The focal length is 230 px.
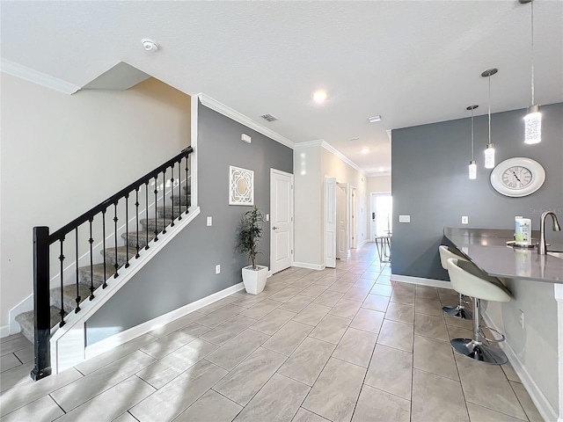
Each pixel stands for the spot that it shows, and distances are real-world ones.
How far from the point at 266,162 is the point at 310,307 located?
2700mm

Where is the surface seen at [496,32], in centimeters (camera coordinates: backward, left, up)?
(-195, -183, 151)

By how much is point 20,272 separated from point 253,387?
2.77m

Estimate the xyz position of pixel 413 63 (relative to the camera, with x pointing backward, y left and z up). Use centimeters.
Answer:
(-235, -135, 151)

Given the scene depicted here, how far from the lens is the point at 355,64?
2.36 m

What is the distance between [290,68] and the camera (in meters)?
2.44

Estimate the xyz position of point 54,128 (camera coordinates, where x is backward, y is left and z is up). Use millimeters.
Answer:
(-2646, 2623, 949)

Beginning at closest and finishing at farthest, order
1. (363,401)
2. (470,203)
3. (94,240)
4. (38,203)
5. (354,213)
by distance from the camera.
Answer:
(363,401) < (38,203) < (94,240) < (470,203) < (354,213)

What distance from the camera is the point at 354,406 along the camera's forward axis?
1.52m

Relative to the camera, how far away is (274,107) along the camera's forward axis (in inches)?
135

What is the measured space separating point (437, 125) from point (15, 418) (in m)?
5.75

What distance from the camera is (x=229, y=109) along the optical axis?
11.3 feet

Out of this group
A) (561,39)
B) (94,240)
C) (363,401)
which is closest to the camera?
(363,401)

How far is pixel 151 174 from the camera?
2.62 meters

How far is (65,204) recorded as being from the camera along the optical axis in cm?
274

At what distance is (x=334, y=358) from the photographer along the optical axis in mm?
2027

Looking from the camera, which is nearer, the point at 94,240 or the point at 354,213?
the point at 94,240

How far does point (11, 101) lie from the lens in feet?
7.80

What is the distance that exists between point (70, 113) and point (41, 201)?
3.61 feet

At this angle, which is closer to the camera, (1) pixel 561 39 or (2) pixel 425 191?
(1) pixel 561 39

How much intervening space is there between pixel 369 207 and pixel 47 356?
9649 millimetres

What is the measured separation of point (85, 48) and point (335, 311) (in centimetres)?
386

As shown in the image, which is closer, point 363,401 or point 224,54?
point 363,401
